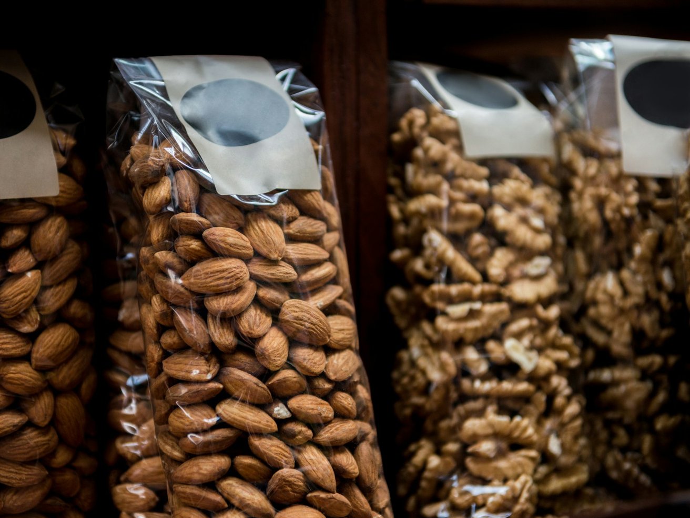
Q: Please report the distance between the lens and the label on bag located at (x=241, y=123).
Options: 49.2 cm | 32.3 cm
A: 32.3 cm
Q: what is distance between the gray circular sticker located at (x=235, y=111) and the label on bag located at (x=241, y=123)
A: 0.5 cm
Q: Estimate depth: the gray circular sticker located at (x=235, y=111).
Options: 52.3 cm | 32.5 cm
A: 32.5 cm
